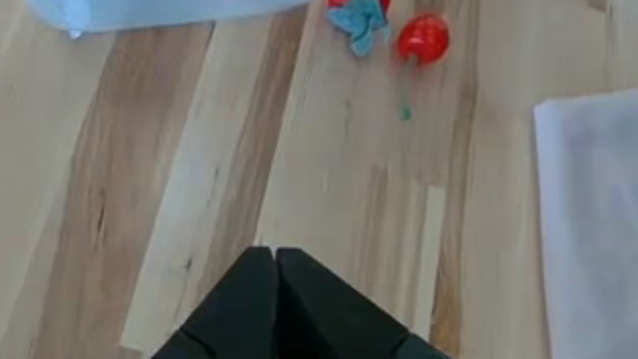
- Which is at a greater distance from the camera, the point at (365, 84) or the point at (113, 196)?
1: the point at (113, 196)
2: the point at (365, 84)
- 2
- By how much does the camera's distance to the point at (484, 182) exceed its distance to the point at (9, 80)?
1: 7.0 centimeters
2: 20.5 centimeters
3: 11.9 centimeters
4: 4.1 centimeters
- 1
- Let me check the distance from the point at (484, 182) to the point at (9, 80).
1: 23.1 centimeters
2: 7.8 centimeters
3: 16.1 centimeters
4: 11.2 centimeters
- 1
- From the camera, how far is the point at (427, 270)?
1: 31.4 centimeters
2: 48.2 centimeters
3: 73.9 centimeters
- 1
- Range to the point at (359, 151)?
1: 18.9 centimeters
2: 6.5 centimeters
3: 11.1 centimeters
4: 32.3 centimeters
- 4
- Tell me how far into the scene the point at (151, 147) sits, measured from the camera.
1: 19.0 centimeters
2: 42.9 centimeters
3: 64.6 centimeters
4: 28.6 centimeters
- 4
